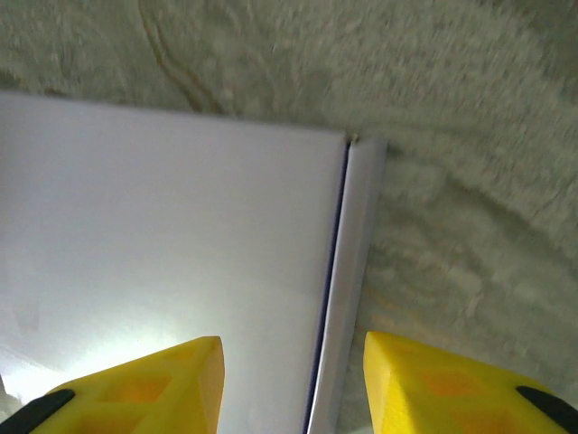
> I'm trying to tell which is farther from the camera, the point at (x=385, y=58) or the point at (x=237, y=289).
the point at (x=237, y=289)
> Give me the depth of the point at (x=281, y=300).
~15.3 cm
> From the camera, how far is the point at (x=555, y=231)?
~11.5 cm
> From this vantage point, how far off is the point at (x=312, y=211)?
~14.2 cm
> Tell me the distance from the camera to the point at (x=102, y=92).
~18.1 cm
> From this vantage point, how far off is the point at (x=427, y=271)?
~13.4 cm
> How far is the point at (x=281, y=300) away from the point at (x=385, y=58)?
~10.4 cm
